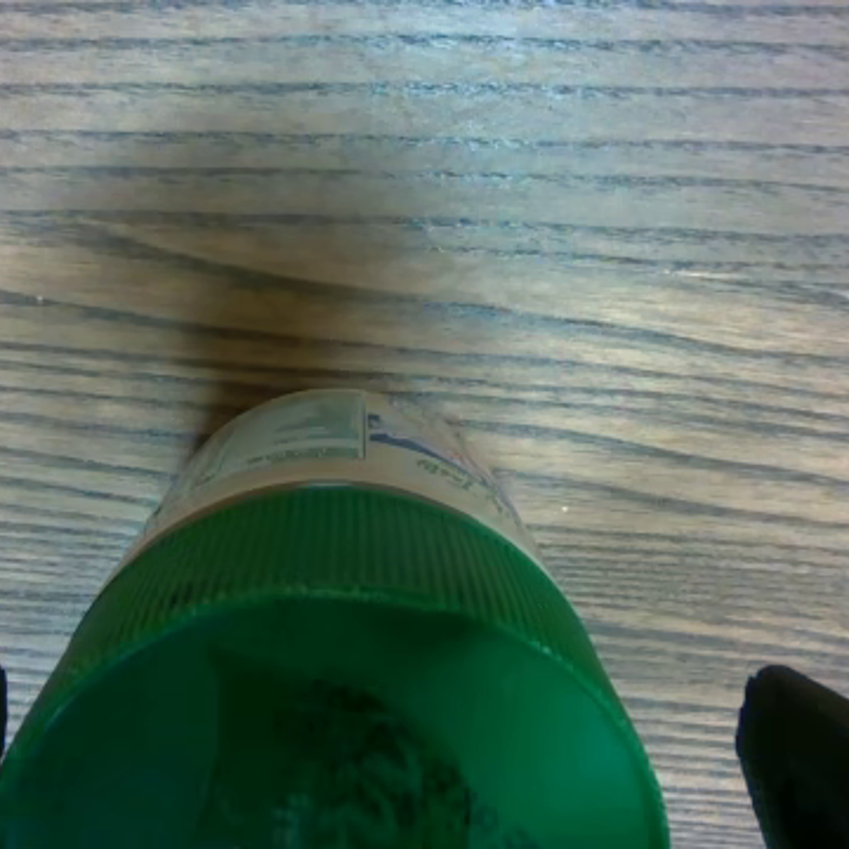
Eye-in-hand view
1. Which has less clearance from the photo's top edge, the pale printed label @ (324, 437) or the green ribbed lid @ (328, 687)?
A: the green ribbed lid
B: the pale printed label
B
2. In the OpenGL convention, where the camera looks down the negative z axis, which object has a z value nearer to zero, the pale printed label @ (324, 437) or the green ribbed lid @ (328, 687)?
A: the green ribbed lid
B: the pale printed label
A
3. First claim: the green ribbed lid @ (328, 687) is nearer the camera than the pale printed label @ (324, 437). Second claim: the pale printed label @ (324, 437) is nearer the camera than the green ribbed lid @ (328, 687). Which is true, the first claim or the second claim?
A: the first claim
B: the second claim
A
